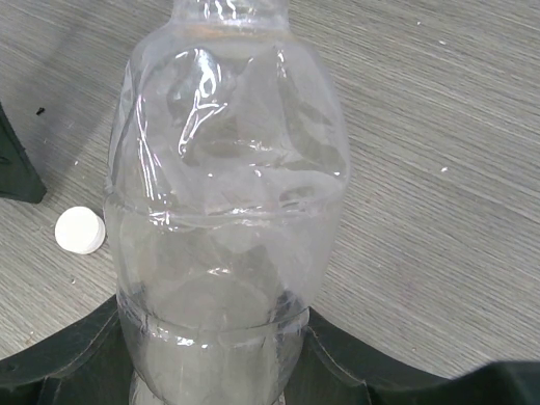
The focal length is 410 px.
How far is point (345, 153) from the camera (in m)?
0.261
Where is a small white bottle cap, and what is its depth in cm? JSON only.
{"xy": [78, 228], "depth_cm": 27.0}
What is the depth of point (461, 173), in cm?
24.5
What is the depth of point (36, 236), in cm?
29.1
